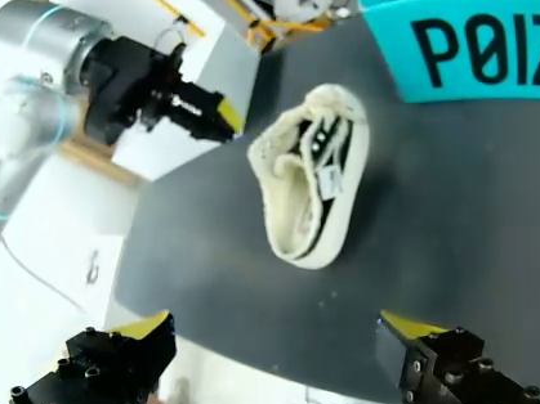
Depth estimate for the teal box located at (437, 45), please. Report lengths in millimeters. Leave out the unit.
212

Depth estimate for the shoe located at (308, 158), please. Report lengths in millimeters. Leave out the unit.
274

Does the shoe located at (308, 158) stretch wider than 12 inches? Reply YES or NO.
NO

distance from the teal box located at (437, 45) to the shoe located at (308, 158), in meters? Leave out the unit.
0.200

